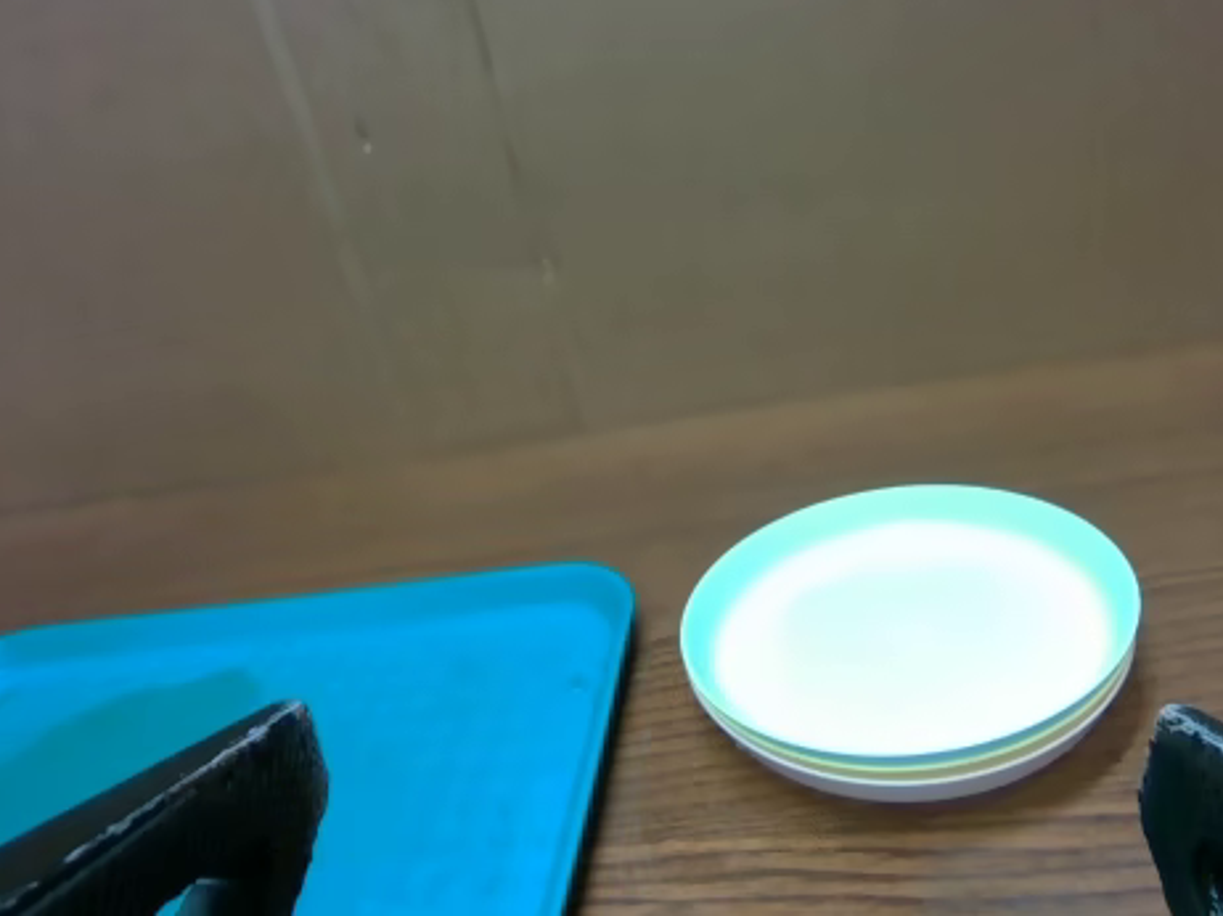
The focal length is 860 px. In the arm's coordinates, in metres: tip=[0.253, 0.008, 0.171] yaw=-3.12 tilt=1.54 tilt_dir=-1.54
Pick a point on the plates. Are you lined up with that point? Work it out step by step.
Plates: pixel (911, 639)
Going straight down, the gripper lands: below the image
Gap right in the image ≈ 0.046 m
Gap up in the image ≈ 0.217 m
Image right, in the arm's axes = (cos(yaw), sin(yaw)) = (cos(-3.12), sin(-3.12)) = (-1.000, -0.022)
Image up, in the arm's axes = (-sin(yaw), cos(yaw)) = (0.022, -1.000)
Move = gap right × image right + gap up × image up = 0.046 × (-1.000, -0.022) + 0.217 × (0.022, -1.000) = (-0.041, -0.218) m
New position = tip + move = (0.253, 0.008) + (-0.041, -0.218) = (0.212, -0.210) m
Length of the move = √((-0.041)² + (-0.218)²) = 0.222 m
Lined up (within 0.02 m)? 0.222 ≥ 0.02, so no
